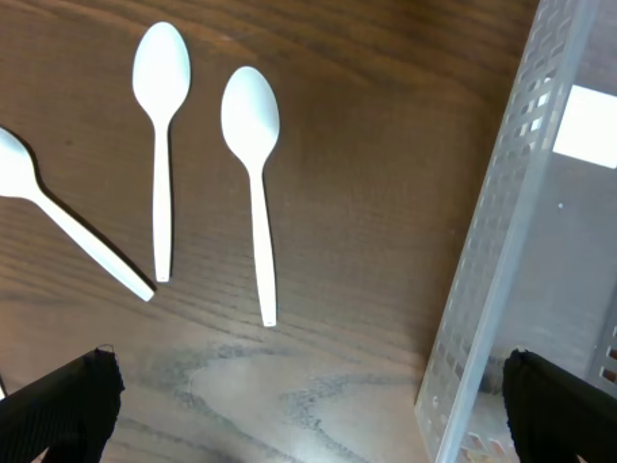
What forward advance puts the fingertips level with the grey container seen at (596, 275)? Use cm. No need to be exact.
17 centimeters

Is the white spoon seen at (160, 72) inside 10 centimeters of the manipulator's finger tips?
Nope

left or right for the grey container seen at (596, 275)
Right

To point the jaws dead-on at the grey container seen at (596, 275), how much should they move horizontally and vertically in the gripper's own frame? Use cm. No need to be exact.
19 centimeters right and 9 centimeters down

